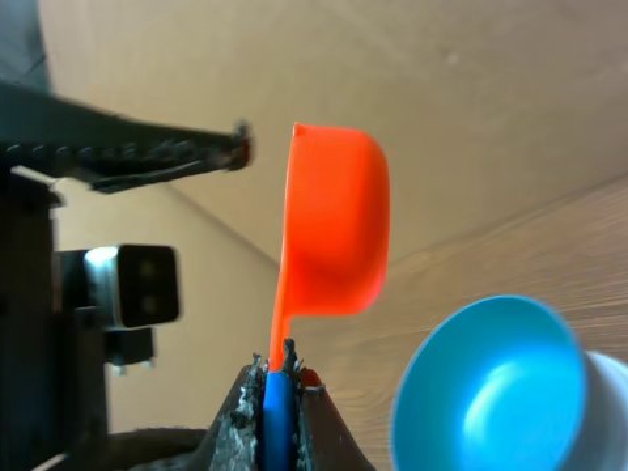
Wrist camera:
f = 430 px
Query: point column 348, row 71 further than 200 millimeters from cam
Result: yes
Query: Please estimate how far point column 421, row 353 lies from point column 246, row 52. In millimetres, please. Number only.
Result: 411
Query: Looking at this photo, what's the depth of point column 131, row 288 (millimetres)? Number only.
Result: 196
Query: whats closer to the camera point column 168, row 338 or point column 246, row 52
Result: point column 246, row 52
